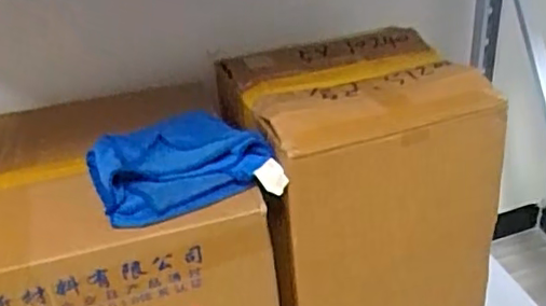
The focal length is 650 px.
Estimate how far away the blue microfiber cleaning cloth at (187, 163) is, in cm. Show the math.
Edge pixels: (93, 187), (270, 146)
Actual size ≈ 22.9 cm
Apparent size = √((270 - 93)² + (187 - 146)²) = 182 px
Depth = focal length × actual size / apparent size = 650 × 22.9 / 182 = 81.8 cm
